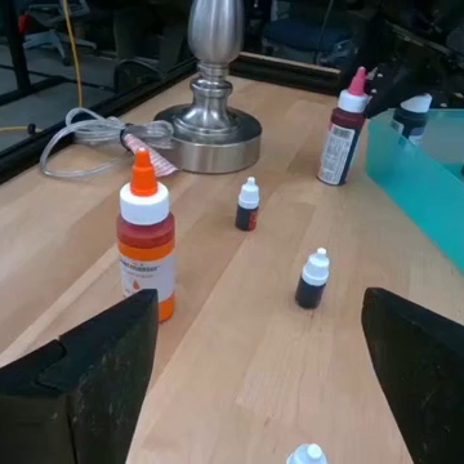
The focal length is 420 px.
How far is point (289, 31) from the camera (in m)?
2.617
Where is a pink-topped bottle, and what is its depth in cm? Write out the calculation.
Position in the image: (347, 120)
Opposite edges: (331, 183), (361, 67)
Span in the image = √((361 - 331)² + (183 - 67)²) = 120 px
Real span ≈ 11.9 cm
Depth = focal length × real span / span in the image = 420 × 11.9 / 120 = 41.6 cm
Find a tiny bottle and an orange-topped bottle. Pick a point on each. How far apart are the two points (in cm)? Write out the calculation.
Tiny bottle: pixel (250, 191), depth ≈ 35.8 cm
Orange-topped bottle: pixel (143, 219), depth ≈ 23.3 cm
Gap across the image ≈ 7.3 cm
Depth gap = 35.8 - 23.3 = 12.5 cm
Total distance = √(gap across the image² + depth gap²) = √(7.3² + 12.5²) = 14.5 cm
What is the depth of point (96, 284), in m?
0.310
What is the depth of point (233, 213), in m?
0.400
